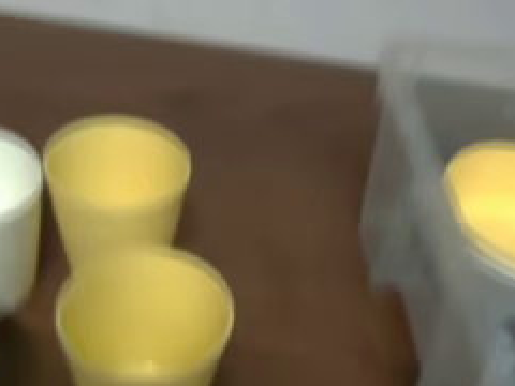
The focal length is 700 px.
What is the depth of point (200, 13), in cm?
61.0
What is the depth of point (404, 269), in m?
0.419
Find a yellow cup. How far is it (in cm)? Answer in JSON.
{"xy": [144, 301], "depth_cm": 34.3}
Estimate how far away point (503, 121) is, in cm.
45.0
